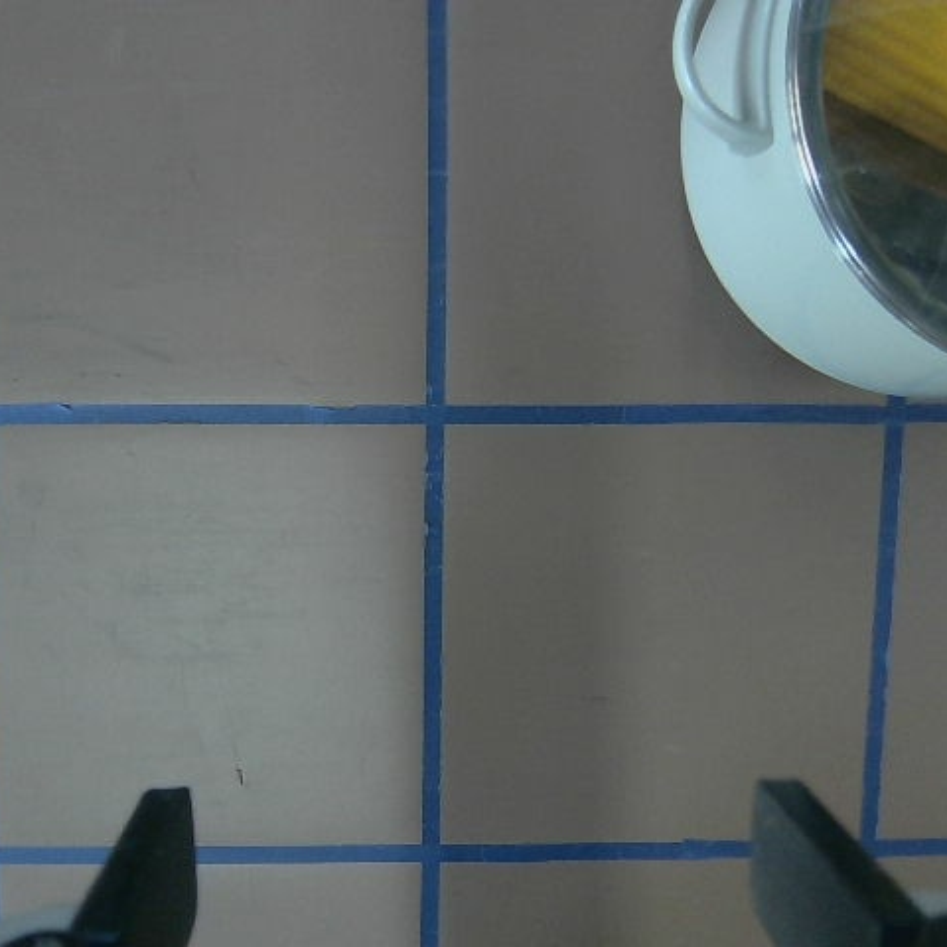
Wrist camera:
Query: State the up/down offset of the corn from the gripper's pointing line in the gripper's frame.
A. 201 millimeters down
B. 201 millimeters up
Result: B
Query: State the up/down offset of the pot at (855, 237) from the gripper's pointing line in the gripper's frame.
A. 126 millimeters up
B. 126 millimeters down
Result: A
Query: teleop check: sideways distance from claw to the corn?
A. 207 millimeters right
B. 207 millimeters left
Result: A
